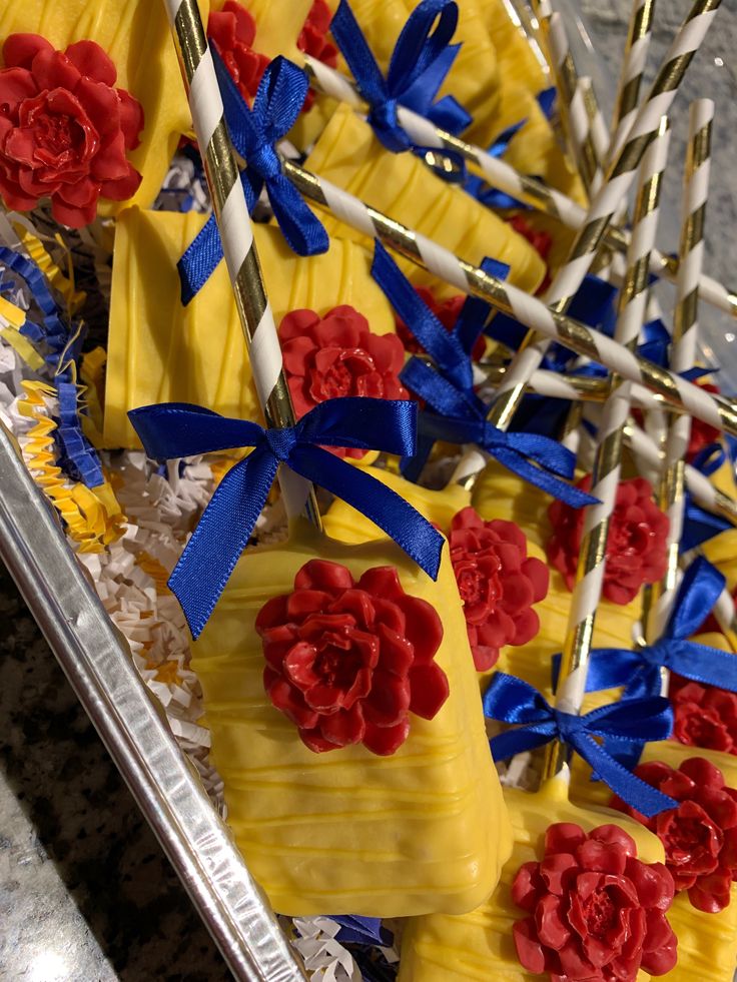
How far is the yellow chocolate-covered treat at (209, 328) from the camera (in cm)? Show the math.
Opposite edges: (109, 326), (395, 326)
Real size: about 6.1 cm
Size in pixels = 395 - 109 = 286 px
Focal length: about 1150 px
Distance = focal length * real size / size in pixels = 1150 * 6.1 / 286 = 24.5 cm
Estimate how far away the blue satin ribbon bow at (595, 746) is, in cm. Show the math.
Opposite edges: (482, 702), (671, 731)
Real size: about 4.4 cm
Size in pixels = sqrt((671 - 482)^2 + (731 - 702)^2) = 191 px
Distance = focal length * real size / size in pixels = 1150 * 4.4 / 191 = 26.5 cm
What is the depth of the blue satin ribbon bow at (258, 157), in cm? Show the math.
Opposite edges: (213, 49), (188, 303)
Real size: about 5.6 cm
Size in pixels = sqrt((213 - 188)^2 + (303 - 49)^2) = 255 px
Distance = focal length * real size / size in pixels = 1150 * 5.6 / 255 = 25.3 cm
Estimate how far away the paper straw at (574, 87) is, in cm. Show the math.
Opposite edges: (548, 0), (592, 198)
Real size: about 5.7 cm
Size in pixels = sqrt((592 - 548)^2 + (198 - 0)^2) = 203 px
Distance = focal length * real size / size in pixels = 1150 * 5.7 / 203 = 32.3 cm
